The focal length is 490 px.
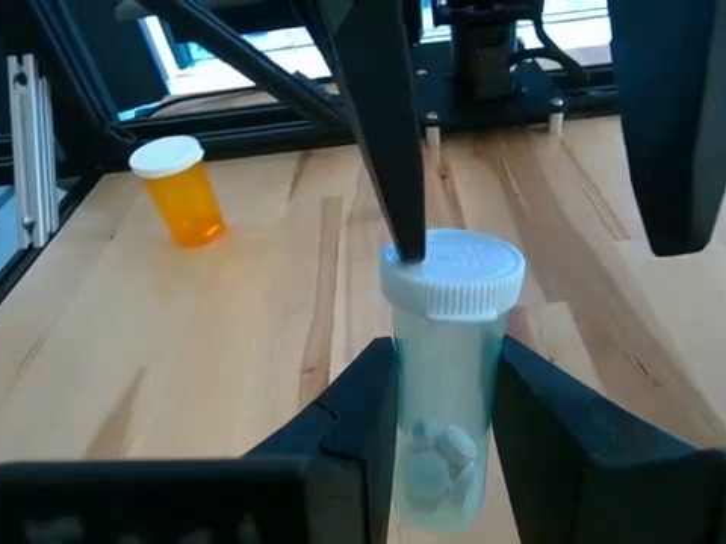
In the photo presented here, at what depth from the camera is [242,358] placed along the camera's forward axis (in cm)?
26.9

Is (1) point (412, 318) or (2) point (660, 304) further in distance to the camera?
(2) point (660, 304)

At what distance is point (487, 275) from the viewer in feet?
0.281

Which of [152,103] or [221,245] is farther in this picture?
[152,103]

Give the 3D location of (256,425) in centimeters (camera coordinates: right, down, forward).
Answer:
(-5.0, 7.3, 23.6)

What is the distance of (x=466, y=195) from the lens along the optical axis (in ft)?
1.168

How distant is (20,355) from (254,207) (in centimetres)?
17.5

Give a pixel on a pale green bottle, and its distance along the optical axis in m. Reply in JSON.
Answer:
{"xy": [445, 377], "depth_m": 0.091}

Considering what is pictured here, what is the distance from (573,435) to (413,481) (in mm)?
49

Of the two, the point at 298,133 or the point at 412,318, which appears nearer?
the point at 412,318

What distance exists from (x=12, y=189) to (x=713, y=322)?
1.828 ft

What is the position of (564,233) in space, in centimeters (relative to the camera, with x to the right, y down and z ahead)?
(13.0, -2.5, 30.8)

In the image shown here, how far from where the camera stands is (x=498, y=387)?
3.56 inches

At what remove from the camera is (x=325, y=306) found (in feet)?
0.951

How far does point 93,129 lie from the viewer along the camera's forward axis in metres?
0.434

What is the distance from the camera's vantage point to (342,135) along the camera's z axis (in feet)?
1.429

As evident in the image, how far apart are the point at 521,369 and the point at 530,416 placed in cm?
1.1

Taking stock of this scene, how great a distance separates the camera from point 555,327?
0.826 feet
